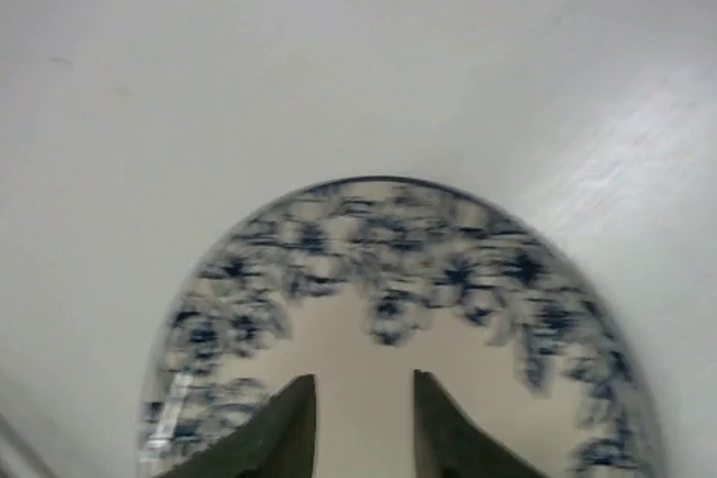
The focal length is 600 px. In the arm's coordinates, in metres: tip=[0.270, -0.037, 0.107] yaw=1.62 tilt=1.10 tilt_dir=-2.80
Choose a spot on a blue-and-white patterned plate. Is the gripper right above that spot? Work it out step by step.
Blue-and-white patterned plate: at (360, 282)
Where the gripper would land: (477, 389)
Gap right in the picture ≈ -0.042 m
Gap up in the picture ≈ 0.042 m
Picture right, in the arm's axes = (cos(yaw), sin(yaw)) = (cos(1.62), sin(1.62)) = (-0.049, 0.999)
Picture up, in the arm's axes = (-sin(yaw), cos(yaw)) = (-0.999, -0.049)
Move = gap right × picture right + gap up × picture up = -0.042 × (-0.049, 0.999) + 0.042 × (-0.999, -0.049) = (-0.040, -0.044) m
New position = tip + move = (0.270, -0.037) + (-0.040, -0.044) = (0.230, -0.081) m
Distance to move = √((-0.040)² + (-0.044)²) = 0.059 m
Lined up (within 0.02 m)? 0.059 ≥ 0.02, so no
